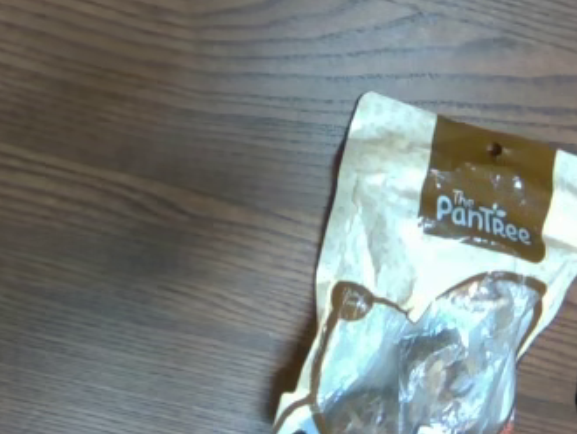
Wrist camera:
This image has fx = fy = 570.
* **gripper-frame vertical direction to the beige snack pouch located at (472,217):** down
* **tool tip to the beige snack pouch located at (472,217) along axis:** 18cm
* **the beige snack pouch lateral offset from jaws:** 10cm to the right
